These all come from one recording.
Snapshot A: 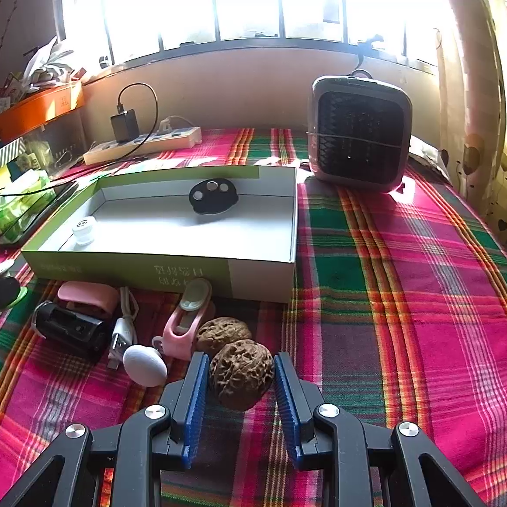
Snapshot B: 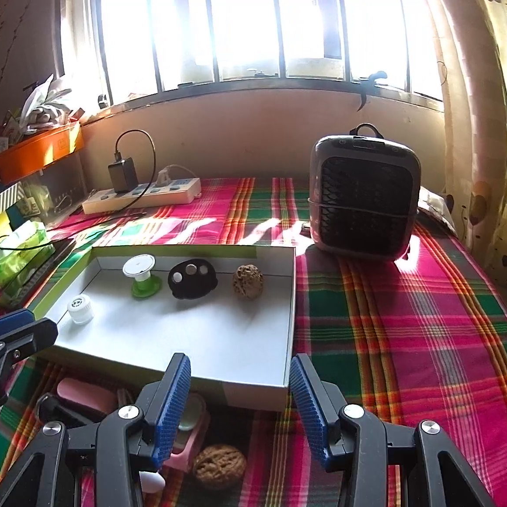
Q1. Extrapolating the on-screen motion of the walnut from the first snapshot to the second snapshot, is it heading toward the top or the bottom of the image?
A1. The top.

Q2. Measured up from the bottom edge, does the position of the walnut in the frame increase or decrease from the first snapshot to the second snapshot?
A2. Increase.

